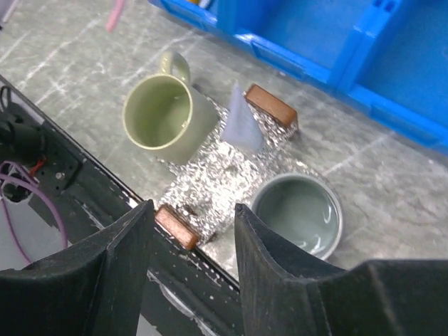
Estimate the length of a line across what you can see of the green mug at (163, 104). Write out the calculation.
Actual size ~ 10.5 cm
Edges: (138, 82), (204, 140)
Apparent size = sqrt((204 - 138)**2 + (140 - 82)**2) = 88 px
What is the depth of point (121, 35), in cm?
50.0
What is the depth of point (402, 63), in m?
0.36
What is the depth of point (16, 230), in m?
0.52
